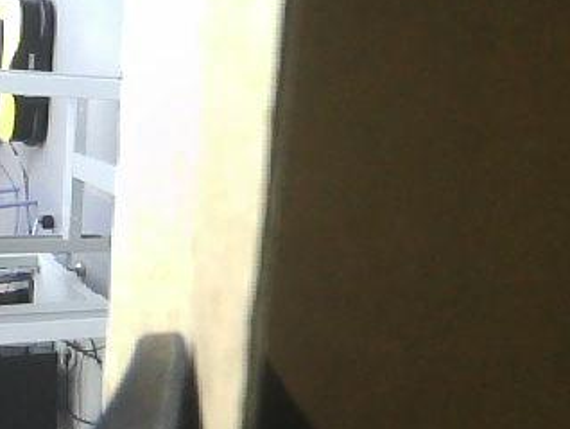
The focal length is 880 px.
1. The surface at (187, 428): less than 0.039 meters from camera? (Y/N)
N
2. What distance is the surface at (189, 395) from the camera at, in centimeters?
That's 10.0 centimeters.
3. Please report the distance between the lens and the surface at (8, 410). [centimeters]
About 351.5 centimeters.
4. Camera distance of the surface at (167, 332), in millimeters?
117 millimeters or so.
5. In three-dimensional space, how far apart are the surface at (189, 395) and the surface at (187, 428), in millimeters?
About 5 millimeters.
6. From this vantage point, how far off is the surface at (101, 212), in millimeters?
Close to 3927 millimeters.
